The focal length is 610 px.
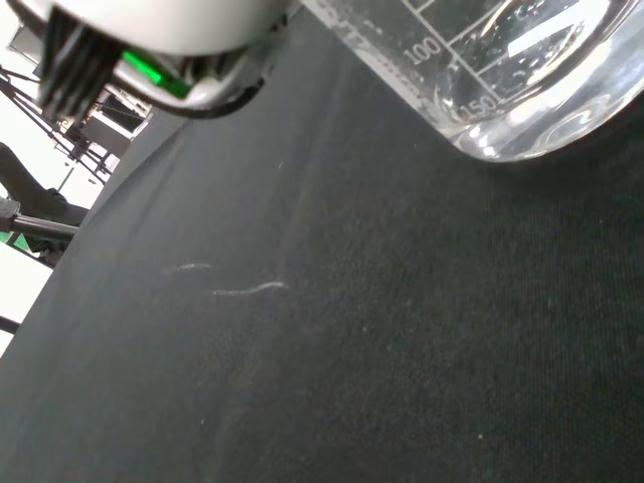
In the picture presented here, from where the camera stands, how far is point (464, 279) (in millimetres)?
137

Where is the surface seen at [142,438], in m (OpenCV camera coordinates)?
(-0.066, 0.071, 0.223)

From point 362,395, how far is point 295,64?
0.847 feet

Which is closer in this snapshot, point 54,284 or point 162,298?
point 162,298

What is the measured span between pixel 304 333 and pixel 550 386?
0.085 metres

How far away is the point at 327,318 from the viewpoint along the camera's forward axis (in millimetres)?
172

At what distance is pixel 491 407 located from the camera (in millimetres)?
112

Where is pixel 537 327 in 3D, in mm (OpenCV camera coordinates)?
(39, 16, 114)

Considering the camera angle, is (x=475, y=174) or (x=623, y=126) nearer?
(x=623, y=126)

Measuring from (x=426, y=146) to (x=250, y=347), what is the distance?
84 mm

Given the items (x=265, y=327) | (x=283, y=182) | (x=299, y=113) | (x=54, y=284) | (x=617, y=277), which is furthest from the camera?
(x=54, y=284)

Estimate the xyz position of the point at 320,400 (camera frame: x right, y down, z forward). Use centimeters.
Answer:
(-0.1, 3.9, 15.2)

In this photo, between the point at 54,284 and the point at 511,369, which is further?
the point at 54,284

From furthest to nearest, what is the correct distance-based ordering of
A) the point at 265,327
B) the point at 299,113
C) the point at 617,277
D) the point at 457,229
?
the point at 299,113 > the point at 265,327 > the point at 457,229 > the point at 617,277

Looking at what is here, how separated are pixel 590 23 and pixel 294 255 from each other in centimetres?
12.0

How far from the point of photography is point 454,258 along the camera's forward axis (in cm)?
14.4

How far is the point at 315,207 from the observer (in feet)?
0.726

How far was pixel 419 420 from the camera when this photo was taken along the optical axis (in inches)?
4.87

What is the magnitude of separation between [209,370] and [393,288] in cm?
8.7

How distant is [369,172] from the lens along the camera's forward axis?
0.667 ft

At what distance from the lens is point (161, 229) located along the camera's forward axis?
0.382m

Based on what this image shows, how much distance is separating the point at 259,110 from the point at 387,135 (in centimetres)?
17.2

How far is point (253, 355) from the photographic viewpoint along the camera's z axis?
194 millimetres
